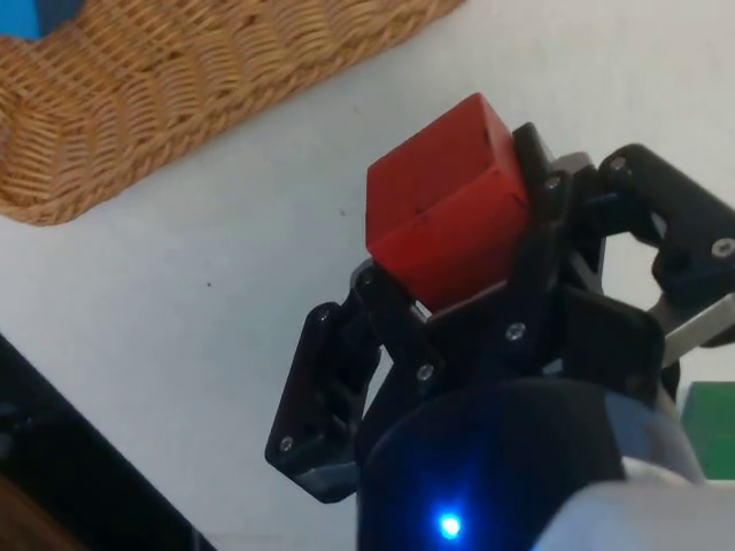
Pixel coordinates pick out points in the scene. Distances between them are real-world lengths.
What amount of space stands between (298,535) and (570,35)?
0.514 meters

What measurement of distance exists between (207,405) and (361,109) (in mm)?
289

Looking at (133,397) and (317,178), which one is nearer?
(317,178)

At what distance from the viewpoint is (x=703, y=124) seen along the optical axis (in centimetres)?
37.8

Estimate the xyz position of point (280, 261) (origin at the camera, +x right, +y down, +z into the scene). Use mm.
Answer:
(-59, -18, 460)

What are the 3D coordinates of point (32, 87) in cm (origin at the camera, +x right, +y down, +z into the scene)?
(-18.2, -10.8, 38.1)

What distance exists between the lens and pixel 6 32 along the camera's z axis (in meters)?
0.305

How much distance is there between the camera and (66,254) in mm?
472

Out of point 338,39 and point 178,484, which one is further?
point 178,484

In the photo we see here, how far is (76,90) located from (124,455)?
0.349m

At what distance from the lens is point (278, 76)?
1.027 feet

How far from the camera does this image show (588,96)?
1.223ft

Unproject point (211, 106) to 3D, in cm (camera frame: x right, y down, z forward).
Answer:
(-7.4, -8.5, 32.8)

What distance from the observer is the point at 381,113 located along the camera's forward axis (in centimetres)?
38.8

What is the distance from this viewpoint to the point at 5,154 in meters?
0.379

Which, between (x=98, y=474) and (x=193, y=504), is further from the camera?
(x=98, y=474)

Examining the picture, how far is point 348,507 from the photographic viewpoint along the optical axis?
633mm

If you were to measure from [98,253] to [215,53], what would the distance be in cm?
18.7

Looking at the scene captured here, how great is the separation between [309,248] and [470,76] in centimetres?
15.0

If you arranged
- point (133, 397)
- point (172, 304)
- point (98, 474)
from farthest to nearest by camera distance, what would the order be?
point (98, 474) → point (133, 397) → point (172, 304)

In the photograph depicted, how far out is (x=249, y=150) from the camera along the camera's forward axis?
1.344 feet

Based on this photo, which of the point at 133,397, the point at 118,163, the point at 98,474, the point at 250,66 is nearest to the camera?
the point at 250,66

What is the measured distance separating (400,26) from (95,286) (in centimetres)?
30.0
